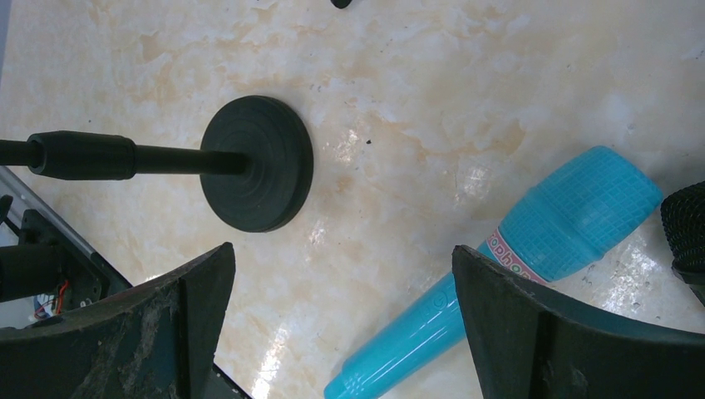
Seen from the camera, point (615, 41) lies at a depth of 0.183 m.
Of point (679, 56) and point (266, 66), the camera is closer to point (679, 56).
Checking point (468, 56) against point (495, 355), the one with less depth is point (495, 355).
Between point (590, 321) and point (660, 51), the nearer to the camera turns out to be point (590, 321).
